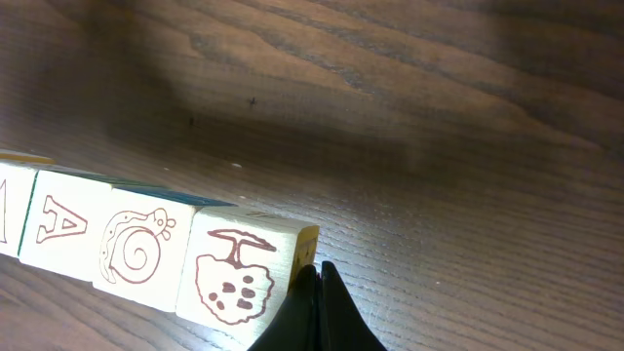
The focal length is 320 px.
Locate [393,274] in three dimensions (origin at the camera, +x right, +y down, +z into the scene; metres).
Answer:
(0.041, 0.048, 0.152)

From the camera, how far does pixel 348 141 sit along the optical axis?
159 millimetres

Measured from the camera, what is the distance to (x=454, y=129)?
0.148 meters

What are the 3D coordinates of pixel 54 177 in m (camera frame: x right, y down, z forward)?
(-0.087, 0.001, 0.107)

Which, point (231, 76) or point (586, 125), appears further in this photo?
point (231, 76)

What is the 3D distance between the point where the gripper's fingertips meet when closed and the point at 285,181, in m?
0.078

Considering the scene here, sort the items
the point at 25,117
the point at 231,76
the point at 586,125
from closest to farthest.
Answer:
1. the point at 586,125
2. the point at 231,76
3. the point at 25,117

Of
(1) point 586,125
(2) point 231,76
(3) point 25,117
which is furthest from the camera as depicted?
(3) point 25,117

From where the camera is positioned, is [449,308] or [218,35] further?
[218,35]

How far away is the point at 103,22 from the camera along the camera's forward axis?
0.634 ft

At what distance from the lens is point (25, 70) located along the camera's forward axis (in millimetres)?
205

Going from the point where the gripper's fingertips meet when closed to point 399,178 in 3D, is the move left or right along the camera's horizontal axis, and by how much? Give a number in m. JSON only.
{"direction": "right", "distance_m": 0.044}

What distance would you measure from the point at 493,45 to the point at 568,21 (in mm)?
31

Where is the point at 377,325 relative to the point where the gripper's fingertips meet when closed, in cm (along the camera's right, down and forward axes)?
(3.4, 3.9, 5.8)

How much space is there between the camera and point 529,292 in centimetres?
14.0

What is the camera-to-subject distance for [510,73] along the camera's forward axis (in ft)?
0.473

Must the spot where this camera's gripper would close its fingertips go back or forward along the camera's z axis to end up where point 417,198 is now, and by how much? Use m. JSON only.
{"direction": "forward", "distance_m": 0.056}

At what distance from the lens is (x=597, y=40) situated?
137 mm

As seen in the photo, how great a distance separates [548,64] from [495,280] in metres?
0.100

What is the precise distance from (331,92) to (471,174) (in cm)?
7.8

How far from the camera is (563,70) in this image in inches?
5.49

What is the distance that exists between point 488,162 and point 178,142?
0.161 metres

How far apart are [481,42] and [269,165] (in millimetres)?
118

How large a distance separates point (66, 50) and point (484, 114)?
246mm

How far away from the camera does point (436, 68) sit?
0.496ft

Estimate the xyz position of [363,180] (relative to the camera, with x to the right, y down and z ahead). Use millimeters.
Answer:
(27, 3, 157)

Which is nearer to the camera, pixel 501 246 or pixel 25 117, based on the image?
pixel 501 246
